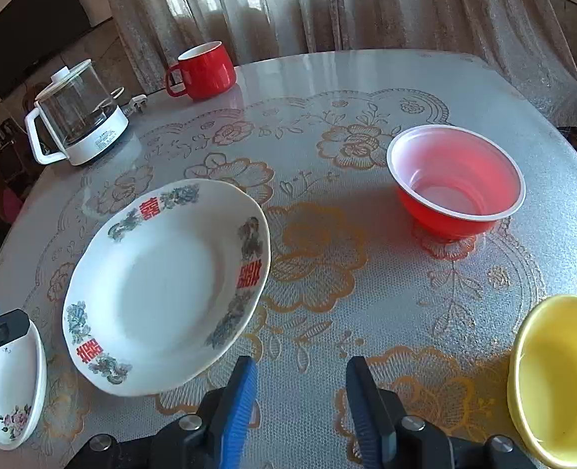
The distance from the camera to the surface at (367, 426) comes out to 7.2 cm.
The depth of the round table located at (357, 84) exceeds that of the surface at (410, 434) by 36.2 cm.
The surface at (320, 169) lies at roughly 31.0 cm from the camera.
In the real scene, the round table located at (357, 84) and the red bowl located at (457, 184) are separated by 25.4 cm, point to point.
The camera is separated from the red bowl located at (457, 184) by 25.6 cm.
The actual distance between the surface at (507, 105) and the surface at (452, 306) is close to 37.6 cm.
